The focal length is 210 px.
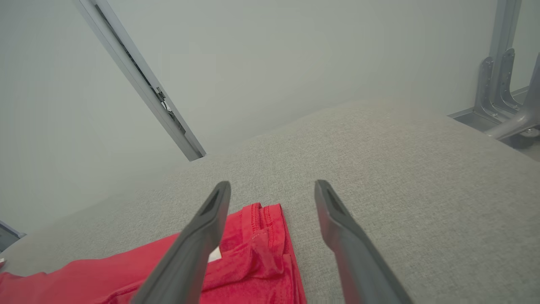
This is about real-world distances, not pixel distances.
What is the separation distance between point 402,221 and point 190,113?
0.660 meters

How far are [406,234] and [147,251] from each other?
0.275m

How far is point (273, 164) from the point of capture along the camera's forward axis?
1.036 ft

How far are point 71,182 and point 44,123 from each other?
0.812 feet

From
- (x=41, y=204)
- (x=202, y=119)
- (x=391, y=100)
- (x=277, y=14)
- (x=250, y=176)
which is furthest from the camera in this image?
(x=41, y=204)

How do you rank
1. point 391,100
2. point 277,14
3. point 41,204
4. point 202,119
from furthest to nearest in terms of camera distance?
point 41,204
point 202,119
point 277,14
point 391,100

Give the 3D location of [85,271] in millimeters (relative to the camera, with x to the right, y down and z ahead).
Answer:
(-216, 141, 234)

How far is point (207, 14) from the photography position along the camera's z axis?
0.550 meters

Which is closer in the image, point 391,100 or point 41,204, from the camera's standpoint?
point 391,100

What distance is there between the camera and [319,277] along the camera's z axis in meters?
0.171

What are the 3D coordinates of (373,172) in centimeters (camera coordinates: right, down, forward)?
(12.1, 2.5, 23.9)

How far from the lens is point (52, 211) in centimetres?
84.9

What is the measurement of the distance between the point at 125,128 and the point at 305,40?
640 mm

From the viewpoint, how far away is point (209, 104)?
0.678m

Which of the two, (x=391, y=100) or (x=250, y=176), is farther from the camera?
(x=391, y=100)

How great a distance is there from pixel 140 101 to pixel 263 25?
0.440 metres

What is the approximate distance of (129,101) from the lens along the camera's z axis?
646 millimetres

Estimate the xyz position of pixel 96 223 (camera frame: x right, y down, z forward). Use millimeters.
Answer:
(-329, 137, 388)

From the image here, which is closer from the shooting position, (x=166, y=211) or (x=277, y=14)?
(x=166, y=211)

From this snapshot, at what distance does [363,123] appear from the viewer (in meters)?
0.330

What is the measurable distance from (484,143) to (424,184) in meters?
0.092

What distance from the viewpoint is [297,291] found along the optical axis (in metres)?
0.160

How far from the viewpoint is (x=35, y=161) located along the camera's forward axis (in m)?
0.723
